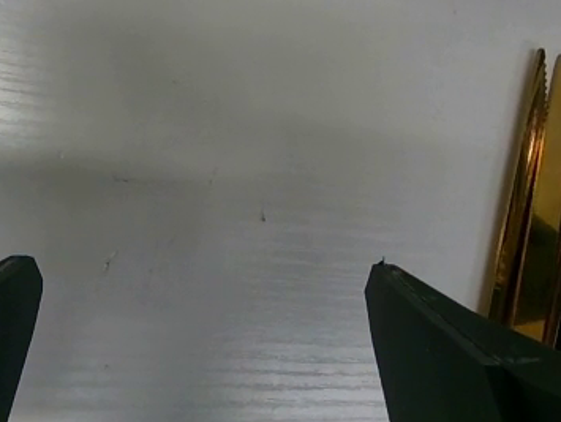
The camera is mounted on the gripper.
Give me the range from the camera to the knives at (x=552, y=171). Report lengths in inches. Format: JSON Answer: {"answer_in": 9.0}
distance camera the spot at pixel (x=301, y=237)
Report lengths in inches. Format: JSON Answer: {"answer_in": 8.0}
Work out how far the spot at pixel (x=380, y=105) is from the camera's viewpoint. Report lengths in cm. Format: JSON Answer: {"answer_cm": 20.3}
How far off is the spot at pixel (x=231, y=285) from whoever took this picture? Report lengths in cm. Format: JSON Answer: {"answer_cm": 19.8}
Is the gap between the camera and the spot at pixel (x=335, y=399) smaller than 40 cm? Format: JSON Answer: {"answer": true}
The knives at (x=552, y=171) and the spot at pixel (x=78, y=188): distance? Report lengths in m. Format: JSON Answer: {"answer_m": 0.163}
